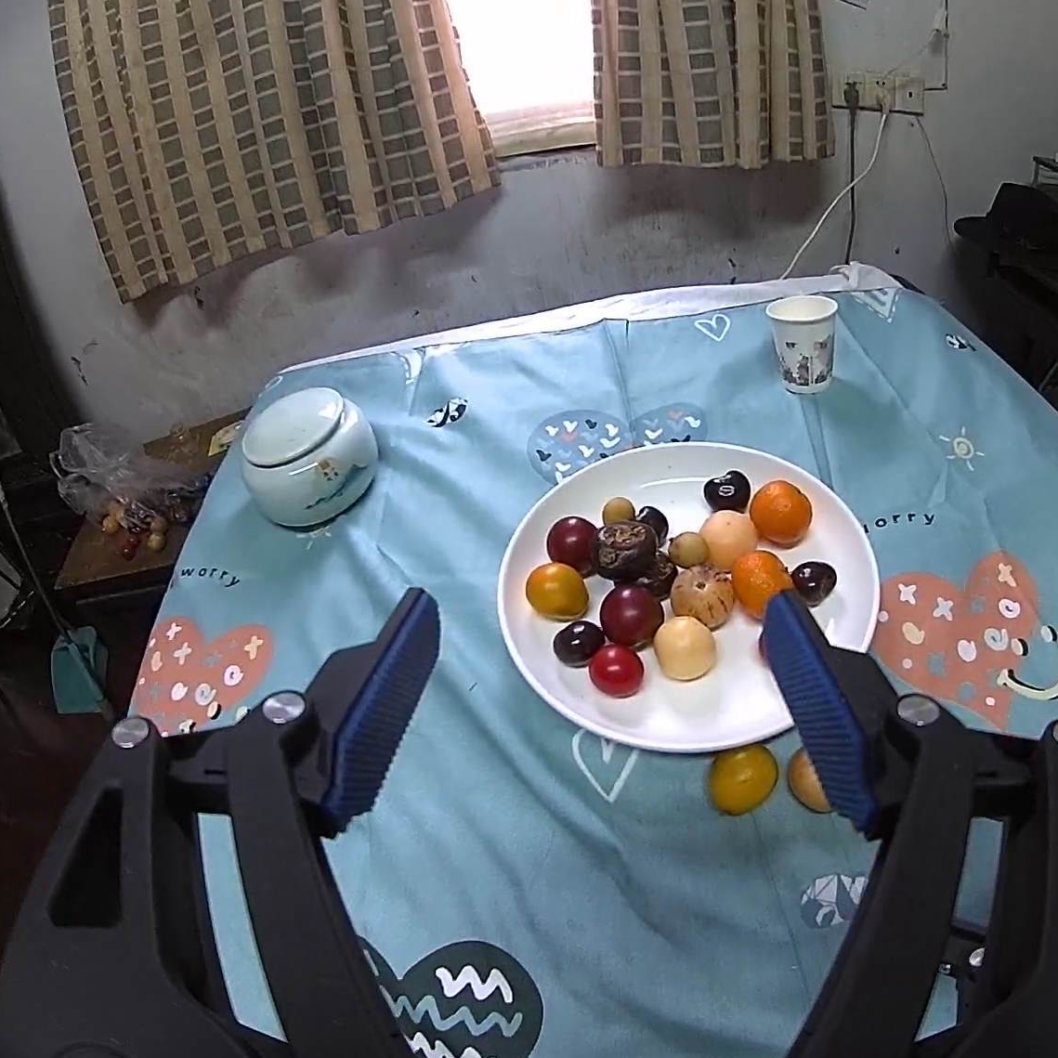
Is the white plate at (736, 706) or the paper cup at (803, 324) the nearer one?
the white plate
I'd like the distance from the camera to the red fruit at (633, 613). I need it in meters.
0.339 m
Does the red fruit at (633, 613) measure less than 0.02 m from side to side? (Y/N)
N
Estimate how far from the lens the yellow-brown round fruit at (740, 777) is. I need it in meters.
0.258 m
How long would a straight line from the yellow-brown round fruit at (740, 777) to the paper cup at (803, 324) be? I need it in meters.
0.393 m
